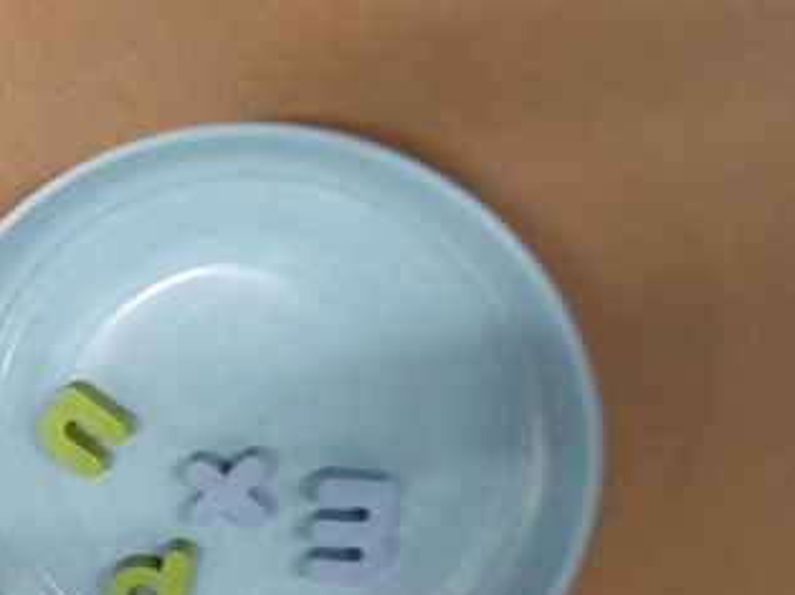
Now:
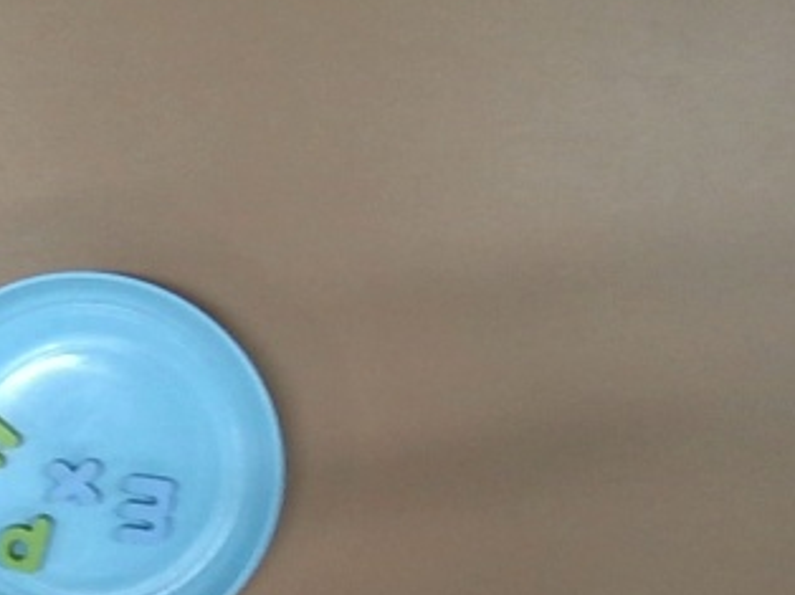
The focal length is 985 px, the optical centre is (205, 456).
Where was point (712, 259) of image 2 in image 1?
out of view
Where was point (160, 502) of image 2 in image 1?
[375, 515]
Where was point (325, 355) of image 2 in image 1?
[671, 242]
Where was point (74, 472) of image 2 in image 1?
[226, 473]
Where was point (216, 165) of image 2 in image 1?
out of view
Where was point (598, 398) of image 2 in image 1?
out of view
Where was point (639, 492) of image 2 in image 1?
out of view
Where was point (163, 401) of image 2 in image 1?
[373, 345]
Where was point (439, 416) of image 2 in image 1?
out of view
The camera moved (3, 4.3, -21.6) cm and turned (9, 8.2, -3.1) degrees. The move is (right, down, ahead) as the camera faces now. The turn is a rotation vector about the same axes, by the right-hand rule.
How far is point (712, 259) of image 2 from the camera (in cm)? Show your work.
In image 1: out of view, so can't triangulate
Depth by eye ≈ 51.1 cm
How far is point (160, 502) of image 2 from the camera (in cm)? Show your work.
In image 1: (375, 515)
Lens distortion: small
Corrected for the turn = (375, 515) rotated by (-9, -8.2, 3.1) degrees = (227, 677)
Disparity in y = 677 - 502 = 175 px
Pixels from centre = 677 - 456 = 221 px
Depth = (focal length · move down - pixels from centre · move ahead) / disparity = (985 · 4.3 - 221 · (-21.6)) / 175 = (4235.5 - (-4773.6)) / 175 = 9009.1 / 175 = 51.5 cm
